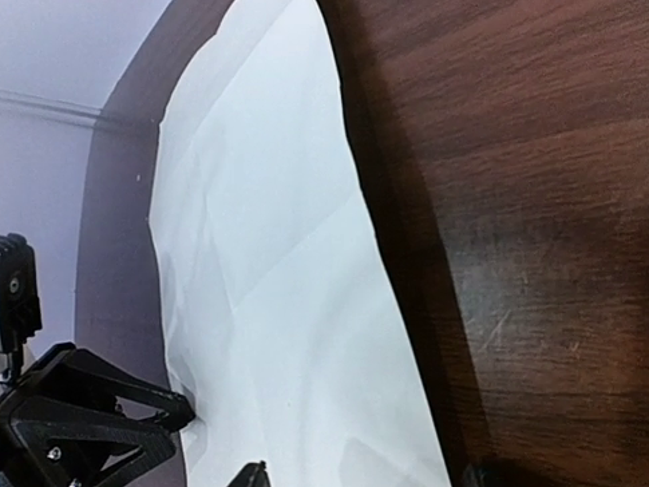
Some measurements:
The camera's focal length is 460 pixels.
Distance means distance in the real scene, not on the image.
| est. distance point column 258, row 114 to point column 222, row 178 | 3.6 cm |
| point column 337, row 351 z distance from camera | 12.8 cm |
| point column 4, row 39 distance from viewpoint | 44.6 cm |
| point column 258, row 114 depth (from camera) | 18.4 cm |
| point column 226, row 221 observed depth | 19.1 cm |
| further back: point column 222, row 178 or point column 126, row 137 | Point column 126, row 137 |
